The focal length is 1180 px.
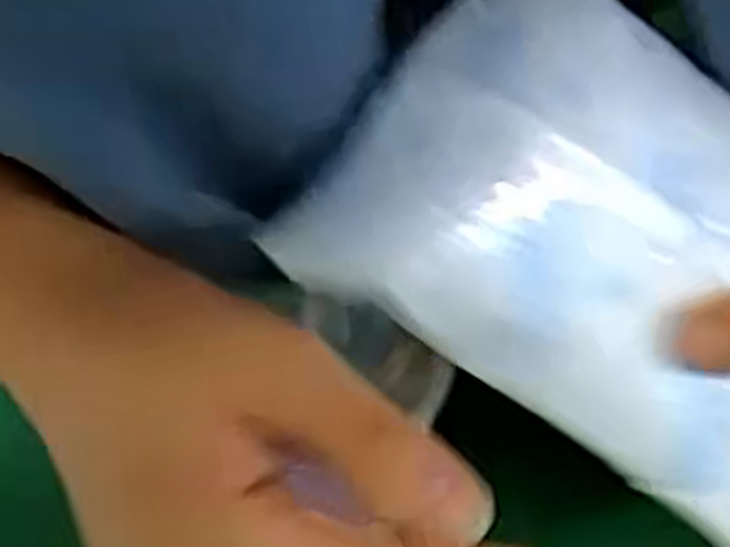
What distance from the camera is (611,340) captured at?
30.6 cm

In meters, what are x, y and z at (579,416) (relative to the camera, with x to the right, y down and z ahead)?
(0.058, 0.039, 0.313)

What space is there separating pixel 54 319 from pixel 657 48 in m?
0.170

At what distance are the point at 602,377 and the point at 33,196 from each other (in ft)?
0.479

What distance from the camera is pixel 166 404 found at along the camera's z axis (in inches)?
10.32

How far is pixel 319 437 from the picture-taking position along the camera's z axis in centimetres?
25.8

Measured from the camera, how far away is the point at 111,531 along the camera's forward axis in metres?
0.256

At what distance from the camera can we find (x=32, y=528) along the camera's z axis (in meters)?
0.606

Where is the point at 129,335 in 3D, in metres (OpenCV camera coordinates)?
(-0.050, 0.014, 0.272)

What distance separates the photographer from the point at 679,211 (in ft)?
0.989

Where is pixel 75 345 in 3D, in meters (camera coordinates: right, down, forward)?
(-0.061, 0.016, 0.270)

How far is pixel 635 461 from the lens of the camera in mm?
318

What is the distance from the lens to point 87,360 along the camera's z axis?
10.53 inches

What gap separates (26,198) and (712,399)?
179 mm

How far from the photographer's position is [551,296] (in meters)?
0.304
